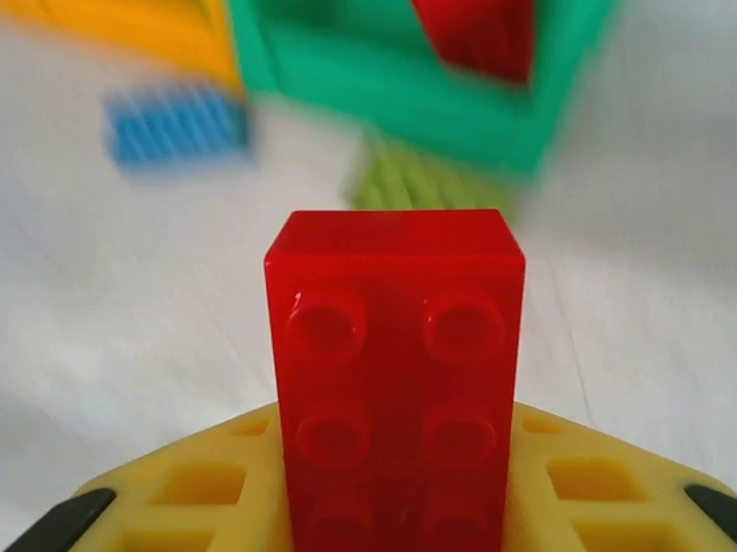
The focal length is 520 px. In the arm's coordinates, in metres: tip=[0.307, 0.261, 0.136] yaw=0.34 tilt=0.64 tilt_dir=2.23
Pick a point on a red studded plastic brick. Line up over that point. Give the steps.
Red studded plastic brick: at (394, 354)
Spot straight below the gripper: (395, 431)
Gap right in the picture ~ 0.008 m
Gap up in the picture ~ 0.015 m
Picture right, in the arm's axes = (cos(yaw), sin(yaw)) = (cos(0.34), sin(0.34)) = (0.943, 0.333)
Picture up, in the arm's axes = (-sin(yaw), cos(yaw)) = (-0.333, 0.943)
Move = gap right * picture right + gap up * picture up = 0.008 * (0.943, 0.333) + 0.015 * (-0.333, 0.943) = (0.003, 0.017) m
Goal = tip + move = (0.307, 0.261) + (0.003, 0.017) = (0.310, 0.278) m
Distance to move = sqrt(0.003**2 + 0.017**2) = 0.017 m
Lined up already (within 0.02 m)? 0.017 < 0.02, so yes
